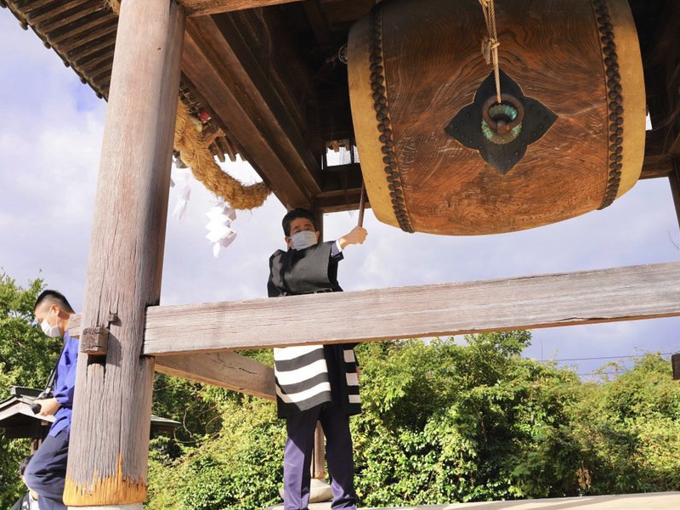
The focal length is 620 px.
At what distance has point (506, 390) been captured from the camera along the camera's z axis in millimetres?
7795

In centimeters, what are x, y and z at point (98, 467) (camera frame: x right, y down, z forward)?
(-66, 58, 173)

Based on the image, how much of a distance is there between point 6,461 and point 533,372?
995cm

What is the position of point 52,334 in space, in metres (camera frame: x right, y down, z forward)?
(-1.37, 0.38, 3.03)

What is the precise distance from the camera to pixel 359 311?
180 centimetres

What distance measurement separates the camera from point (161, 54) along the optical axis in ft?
6.95

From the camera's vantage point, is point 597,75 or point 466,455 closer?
point 597,75

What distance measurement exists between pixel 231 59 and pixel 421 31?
0.86 meters

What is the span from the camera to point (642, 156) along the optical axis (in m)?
2.44

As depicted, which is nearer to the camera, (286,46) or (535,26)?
(535,26)

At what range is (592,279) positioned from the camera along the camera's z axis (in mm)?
1712

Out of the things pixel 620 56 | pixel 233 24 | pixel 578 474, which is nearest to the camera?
pixel 620 56

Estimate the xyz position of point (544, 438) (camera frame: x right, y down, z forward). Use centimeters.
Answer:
(241, 216, 721)

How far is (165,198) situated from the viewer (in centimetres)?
207

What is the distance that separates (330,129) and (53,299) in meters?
1.87

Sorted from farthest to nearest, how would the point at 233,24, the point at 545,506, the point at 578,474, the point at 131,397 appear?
the point at 578,474 → the point at 545,506 → the point at 233,24 → the point at 131,397

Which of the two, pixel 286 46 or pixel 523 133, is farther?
pixel 286 46

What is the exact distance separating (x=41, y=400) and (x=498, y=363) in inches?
264

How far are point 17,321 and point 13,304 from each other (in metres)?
1.12

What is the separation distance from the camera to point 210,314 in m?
1.89

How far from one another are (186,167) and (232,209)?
39 centimetres

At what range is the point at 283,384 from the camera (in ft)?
9.30

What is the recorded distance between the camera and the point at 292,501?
9.36 feet
